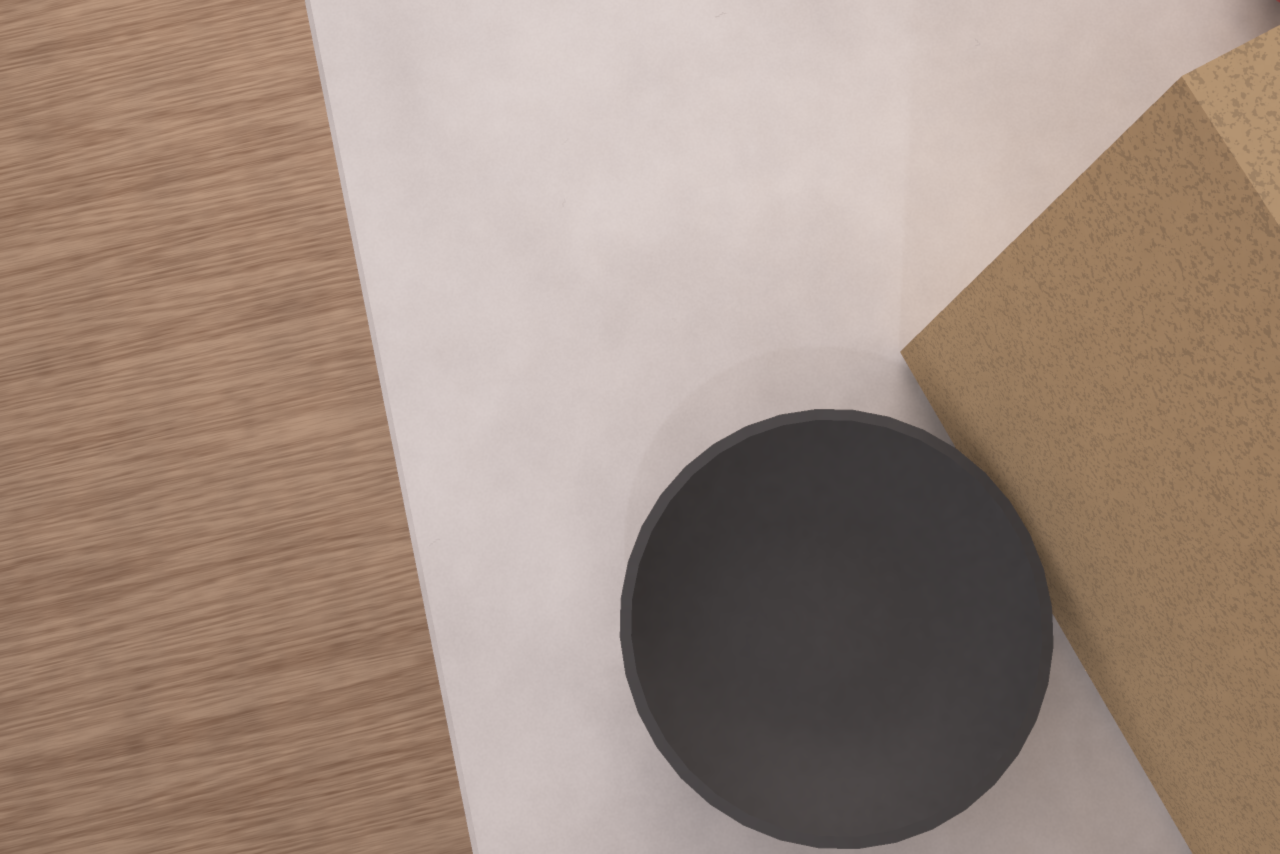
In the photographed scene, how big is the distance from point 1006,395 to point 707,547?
0.091 meters

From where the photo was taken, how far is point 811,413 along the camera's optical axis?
0.293 meters

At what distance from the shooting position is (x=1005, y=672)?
0.955 ft

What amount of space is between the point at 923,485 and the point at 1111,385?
0.302ft

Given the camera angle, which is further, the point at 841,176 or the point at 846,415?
the point at 841,176

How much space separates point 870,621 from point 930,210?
0.405 feet

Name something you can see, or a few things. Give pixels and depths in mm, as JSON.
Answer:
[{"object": "bowl", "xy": [836, 629], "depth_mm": 306}]

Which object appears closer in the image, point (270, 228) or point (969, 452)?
point (969, 452)

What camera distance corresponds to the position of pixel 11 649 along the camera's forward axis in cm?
95.5

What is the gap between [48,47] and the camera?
1044 millimetres

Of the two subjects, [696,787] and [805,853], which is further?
[805,853]

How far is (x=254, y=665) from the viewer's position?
952mm

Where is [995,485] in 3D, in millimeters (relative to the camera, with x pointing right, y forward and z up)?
(94, 290, -15)

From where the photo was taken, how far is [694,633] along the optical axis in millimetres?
303

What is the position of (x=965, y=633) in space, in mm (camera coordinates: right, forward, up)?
(89, 301, -57)

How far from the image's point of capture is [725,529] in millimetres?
307

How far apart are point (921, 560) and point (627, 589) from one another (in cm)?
8.5

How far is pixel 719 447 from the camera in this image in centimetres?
29.2
